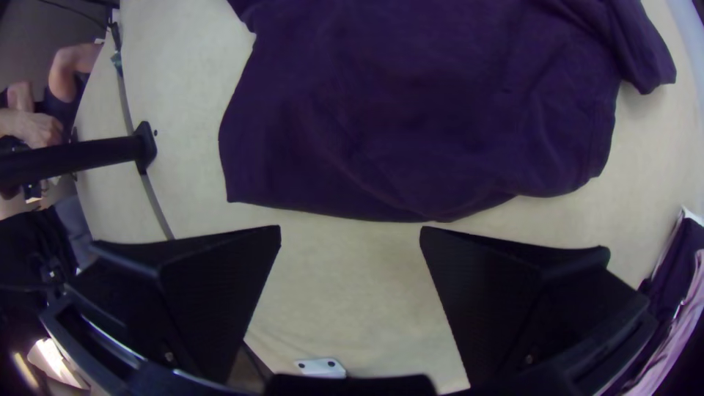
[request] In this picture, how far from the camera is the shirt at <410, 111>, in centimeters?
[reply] 15.0 centimeters
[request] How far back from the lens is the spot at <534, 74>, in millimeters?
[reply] 129 millimeters
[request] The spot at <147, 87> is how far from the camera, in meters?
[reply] 0.201 meters
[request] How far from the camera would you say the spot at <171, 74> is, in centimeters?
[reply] 19.1 centimeters
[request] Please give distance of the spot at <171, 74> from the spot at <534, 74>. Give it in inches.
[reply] 12.2 inches
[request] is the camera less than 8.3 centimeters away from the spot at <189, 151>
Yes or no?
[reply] no
